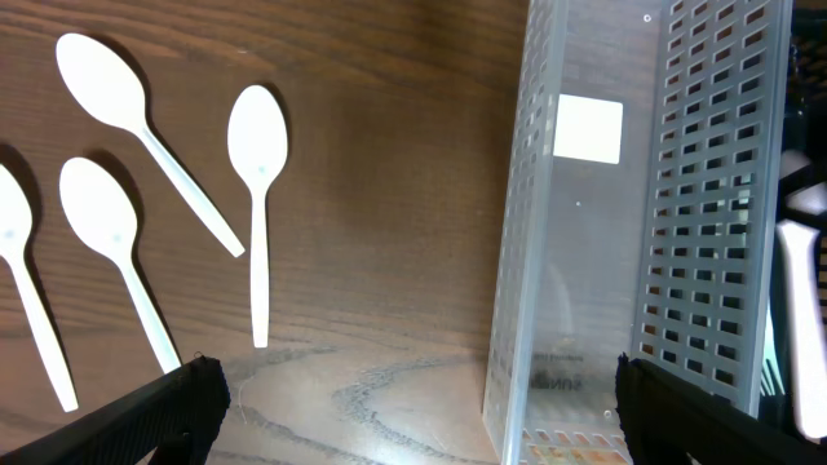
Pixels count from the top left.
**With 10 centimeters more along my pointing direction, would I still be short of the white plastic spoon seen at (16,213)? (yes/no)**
yes

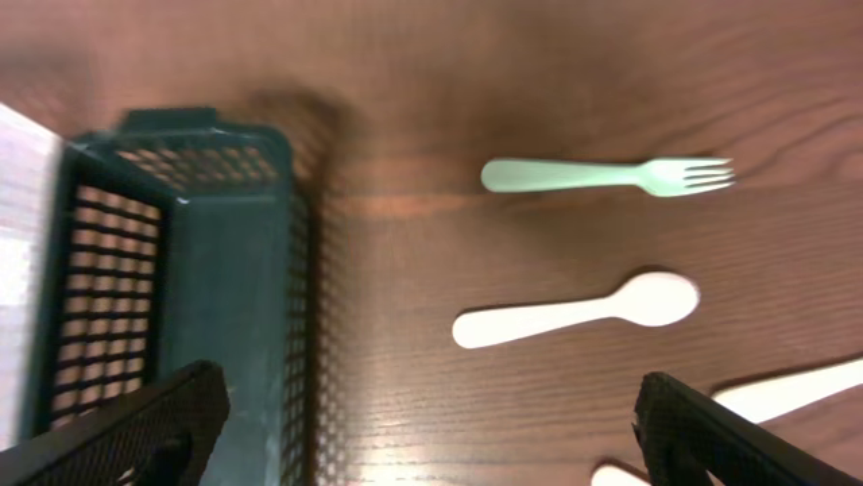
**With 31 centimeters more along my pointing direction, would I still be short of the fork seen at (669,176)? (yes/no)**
no

